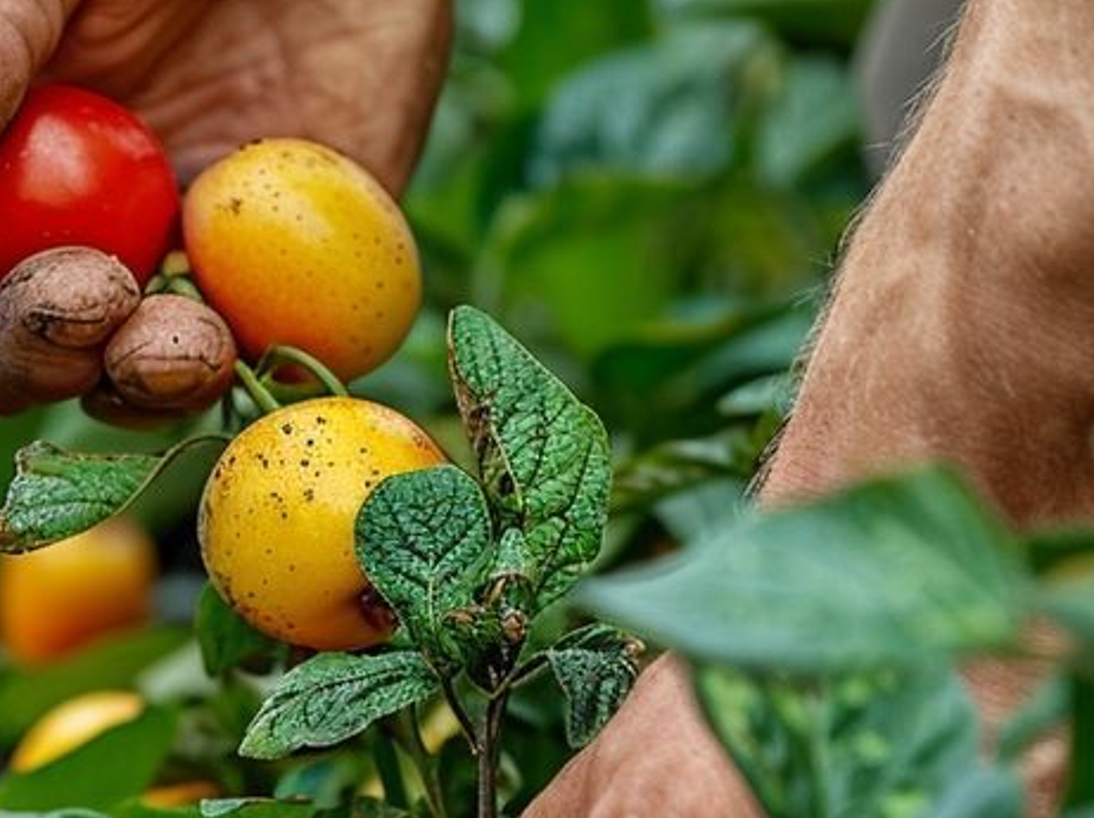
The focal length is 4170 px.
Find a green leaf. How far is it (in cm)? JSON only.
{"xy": [834, 582], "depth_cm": 62.2}
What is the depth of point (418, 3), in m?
0.99
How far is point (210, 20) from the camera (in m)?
0.98
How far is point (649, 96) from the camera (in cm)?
120.1
